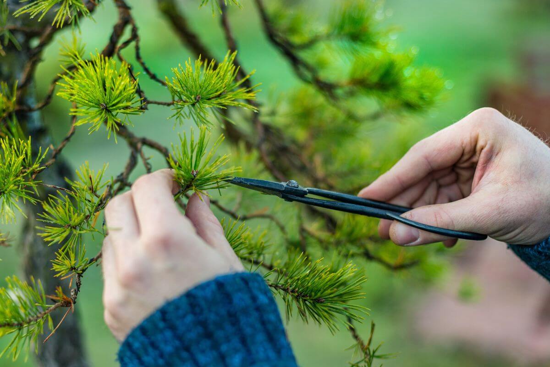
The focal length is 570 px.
Give me the depth of the scissors @ [346, 203]. Answer in a sentence.
The scissors @ [346, 203] have a depth from the camera of 0.402 m.
Let me know the depth of the point at [345, 241]. Answer in a sentence.
The camera sees the point at [345, 241] at a depth of 0.467 m.
Depth reading at the point at [137, 297]? Answer in a sentence.
From the lens, the point at [137, 297] is about 0.295 m away.
Distance of the point at [504, 183] from camera < 0.6 m?
Yes
I want to know how far the point at [218, 276] is from the camera. Answer in a sentence.
The camera's distance to the point at [218, 276] comes out to 0.298 m.
